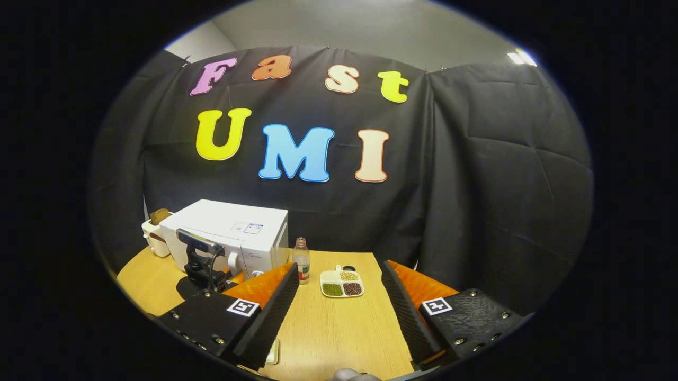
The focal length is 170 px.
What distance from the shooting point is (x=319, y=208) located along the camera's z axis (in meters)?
0.83

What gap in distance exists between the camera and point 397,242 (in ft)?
2.88

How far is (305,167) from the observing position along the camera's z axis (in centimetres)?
78.7

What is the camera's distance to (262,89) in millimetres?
656

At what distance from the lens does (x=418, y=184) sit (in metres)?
0.85

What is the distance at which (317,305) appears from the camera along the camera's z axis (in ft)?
1.45

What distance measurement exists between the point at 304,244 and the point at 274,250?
117 mm

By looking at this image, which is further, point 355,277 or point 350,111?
point 350,111

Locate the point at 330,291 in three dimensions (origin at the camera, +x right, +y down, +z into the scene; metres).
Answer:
(-0.033, 0.385, 0.506)

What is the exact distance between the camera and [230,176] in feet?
2.38

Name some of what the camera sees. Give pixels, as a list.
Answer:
- small clear bottle (301, 260)
- small white appliance (153, 235)

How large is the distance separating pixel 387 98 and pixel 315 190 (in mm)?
709

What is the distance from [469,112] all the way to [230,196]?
53.01 inches

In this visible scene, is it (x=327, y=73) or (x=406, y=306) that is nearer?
(x=406, y=306)

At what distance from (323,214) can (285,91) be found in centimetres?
75.9

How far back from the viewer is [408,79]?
0.78m

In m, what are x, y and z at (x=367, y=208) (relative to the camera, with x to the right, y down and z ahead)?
(0.138, 0.081, 0.856)

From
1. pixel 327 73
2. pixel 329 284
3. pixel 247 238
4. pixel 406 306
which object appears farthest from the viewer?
pixel 327 73
